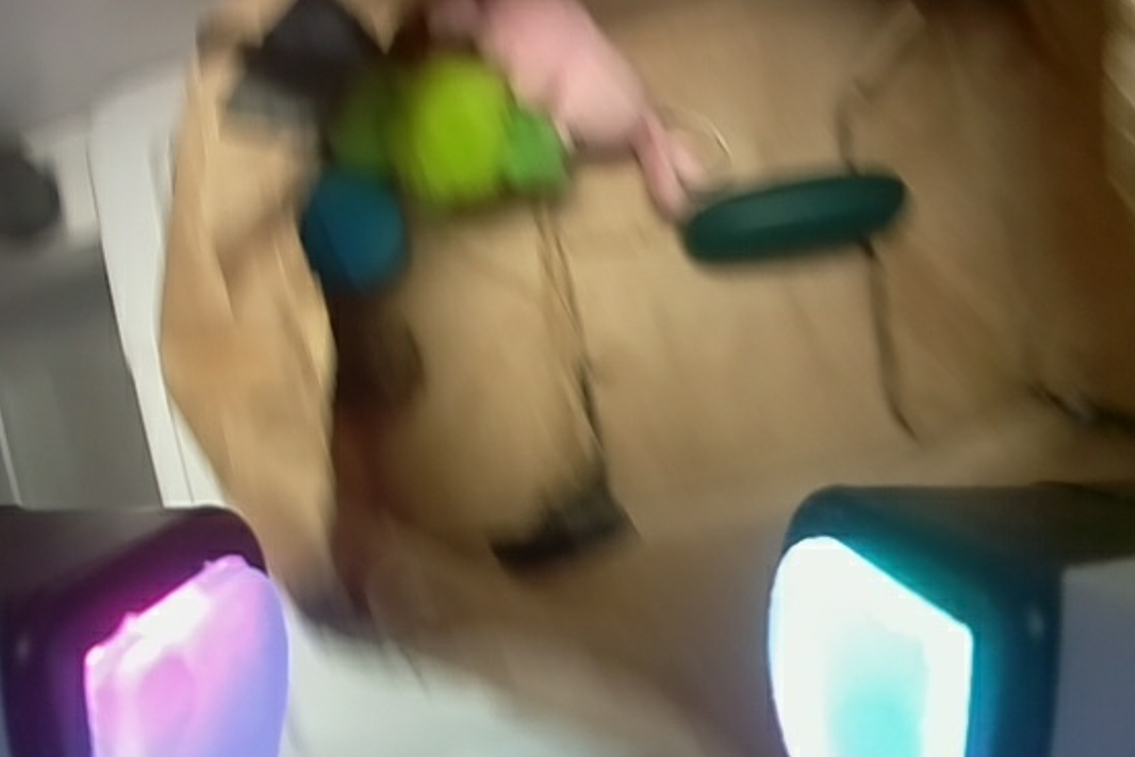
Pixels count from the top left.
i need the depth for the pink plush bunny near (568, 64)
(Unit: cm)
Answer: 20.0 centimeters from the camera.
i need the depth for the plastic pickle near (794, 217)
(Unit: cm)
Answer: 20.8 centimeters from the camera.
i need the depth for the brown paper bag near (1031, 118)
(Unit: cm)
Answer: 21.5 centimeters from the camera.
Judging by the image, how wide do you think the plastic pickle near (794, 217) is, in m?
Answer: 0.023 meters, roughly.
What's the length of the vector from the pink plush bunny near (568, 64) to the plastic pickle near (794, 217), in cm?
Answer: approx 8.4 centimeters
